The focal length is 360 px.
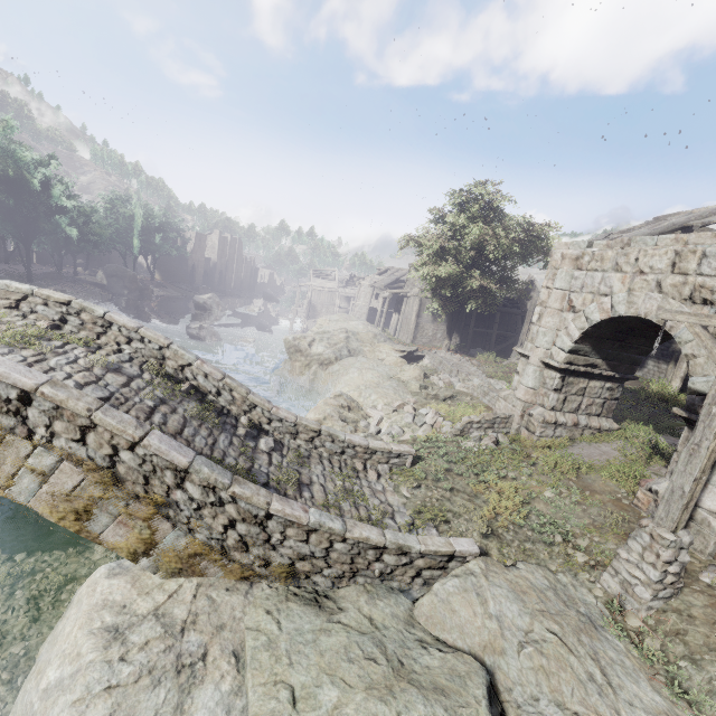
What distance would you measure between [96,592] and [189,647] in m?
1.83

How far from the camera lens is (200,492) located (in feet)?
18.2

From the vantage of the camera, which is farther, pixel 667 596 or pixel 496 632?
pixel 667 596

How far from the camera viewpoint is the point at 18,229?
29938mm

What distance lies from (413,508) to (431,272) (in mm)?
18049

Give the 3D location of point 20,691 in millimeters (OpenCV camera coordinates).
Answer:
(-4497, 4453, 4773)

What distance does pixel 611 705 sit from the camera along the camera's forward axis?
4.56 m

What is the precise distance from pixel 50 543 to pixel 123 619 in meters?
4.01

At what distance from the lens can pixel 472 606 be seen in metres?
5.74

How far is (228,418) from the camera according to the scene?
8.63 metres

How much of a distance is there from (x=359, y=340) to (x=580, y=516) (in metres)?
19.6

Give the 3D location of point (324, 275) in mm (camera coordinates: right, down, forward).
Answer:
(-6482, -16150, 70312)

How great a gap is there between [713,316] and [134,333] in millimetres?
11068

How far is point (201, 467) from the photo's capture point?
5.45 meters

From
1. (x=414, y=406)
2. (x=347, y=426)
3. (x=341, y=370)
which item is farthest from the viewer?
(x=341, y=370)

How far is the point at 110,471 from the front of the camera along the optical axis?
5230 millimetres

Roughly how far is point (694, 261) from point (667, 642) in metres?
7.37

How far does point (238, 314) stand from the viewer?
52.8 metres

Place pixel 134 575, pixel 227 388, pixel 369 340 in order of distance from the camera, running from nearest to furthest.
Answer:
pixel 134 575, pixel 227 388, pixel 369 340

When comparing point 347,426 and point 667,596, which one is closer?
point 667,596

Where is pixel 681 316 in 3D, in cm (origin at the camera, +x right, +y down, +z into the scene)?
(547, -71, 605)

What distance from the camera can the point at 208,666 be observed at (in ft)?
15.8

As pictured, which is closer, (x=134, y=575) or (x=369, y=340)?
(x=134, y=575)
